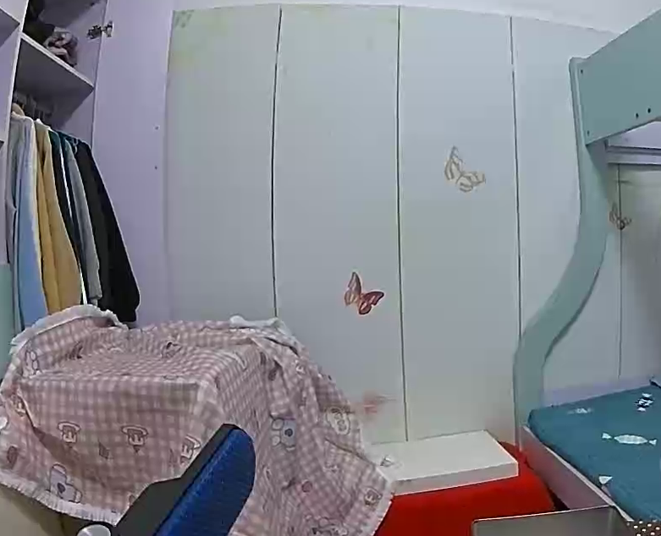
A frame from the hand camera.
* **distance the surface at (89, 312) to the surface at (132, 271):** 1.0 feet
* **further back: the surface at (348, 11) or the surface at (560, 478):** The surface at (348, 11)
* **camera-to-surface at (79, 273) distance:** 4.0 feet
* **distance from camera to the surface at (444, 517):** 4.3 feet
